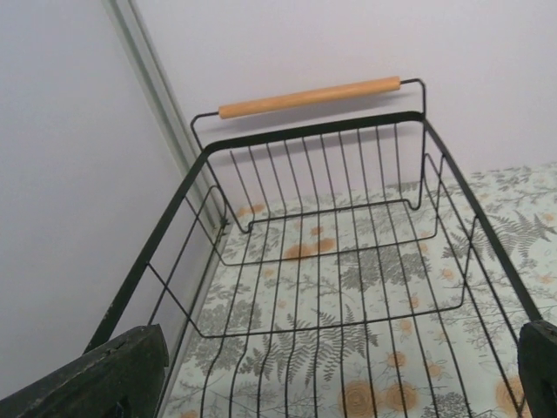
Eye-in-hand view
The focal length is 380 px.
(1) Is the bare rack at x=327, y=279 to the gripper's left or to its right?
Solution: I'm going with left.
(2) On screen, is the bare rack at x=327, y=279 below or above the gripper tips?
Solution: In the 2D image, the bare rack at x=327, y=279 is above the gripper tips.
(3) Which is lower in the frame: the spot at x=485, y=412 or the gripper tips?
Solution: In the frame, the spot at x=485, y=412 appears lower than the gripper tips.
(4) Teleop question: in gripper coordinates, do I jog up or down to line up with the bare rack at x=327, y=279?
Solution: Shift down.
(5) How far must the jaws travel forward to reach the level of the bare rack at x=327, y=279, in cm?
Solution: Still 34.1 cm.
